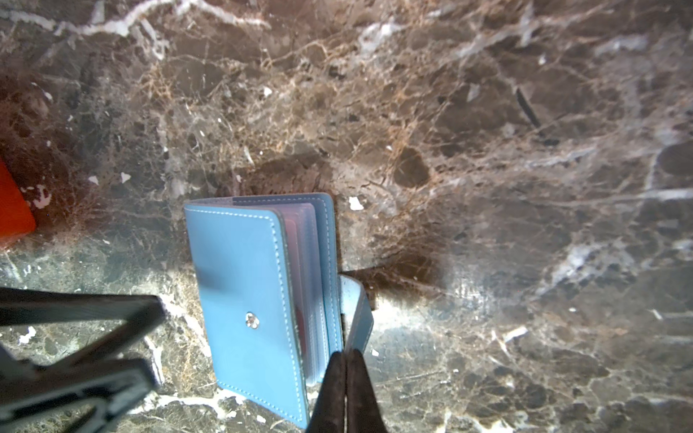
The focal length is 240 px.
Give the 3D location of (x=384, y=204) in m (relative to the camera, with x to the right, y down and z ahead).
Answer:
(0.020, -0.009, 0.118)

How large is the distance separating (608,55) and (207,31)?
0.561ft

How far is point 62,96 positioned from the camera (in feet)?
0.50

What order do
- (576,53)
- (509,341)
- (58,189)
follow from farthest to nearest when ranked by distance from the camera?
(58,189) → (509,341) → (576,53)

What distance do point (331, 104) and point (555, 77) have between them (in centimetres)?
8.9

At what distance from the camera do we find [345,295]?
0.13 meters

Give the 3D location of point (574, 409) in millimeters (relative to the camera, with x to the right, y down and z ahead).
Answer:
(112, 83, 117)

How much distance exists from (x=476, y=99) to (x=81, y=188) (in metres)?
0.24

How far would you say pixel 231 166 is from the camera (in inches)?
5.28

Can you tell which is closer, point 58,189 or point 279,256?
point 279,256

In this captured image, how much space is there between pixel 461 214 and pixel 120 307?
0.16 m

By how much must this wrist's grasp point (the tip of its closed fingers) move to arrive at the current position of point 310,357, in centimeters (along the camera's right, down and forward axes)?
(-1.5, 0.8, 2.0)

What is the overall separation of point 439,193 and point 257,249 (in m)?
0.08

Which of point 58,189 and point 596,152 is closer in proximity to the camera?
point 596,152

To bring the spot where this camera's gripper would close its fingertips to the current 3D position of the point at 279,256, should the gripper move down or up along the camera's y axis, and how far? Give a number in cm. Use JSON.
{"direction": "up", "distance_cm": 3.8}

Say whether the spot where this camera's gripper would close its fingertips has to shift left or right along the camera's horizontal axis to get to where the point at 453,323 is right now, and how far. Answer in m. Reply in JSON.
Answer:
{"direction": "right", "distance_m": 0.056}

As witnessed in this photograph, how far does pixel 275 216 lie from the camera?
0.306 feet

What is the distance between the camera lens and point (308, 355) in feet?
0.37

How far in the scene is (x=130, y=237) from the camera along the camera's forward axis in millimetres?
164

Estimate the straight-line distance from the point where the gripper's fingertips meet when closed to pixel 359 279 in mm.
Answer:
43

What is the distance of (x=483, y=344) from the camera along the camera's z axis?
0.12 meters

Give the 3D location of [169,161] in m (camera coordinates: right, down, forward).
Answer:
(-0.103, -0.035, 0.144)

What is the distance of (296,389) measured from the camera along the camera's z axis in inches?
4.41

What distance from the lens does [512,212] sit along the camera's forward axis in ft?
0.35

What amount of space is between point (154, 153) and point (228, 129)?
54mm

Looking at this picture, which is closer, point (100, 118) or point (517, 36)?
point (517, 36)

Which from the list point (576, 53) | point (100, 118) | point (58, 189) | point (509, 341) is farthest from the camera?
point (58, 189)
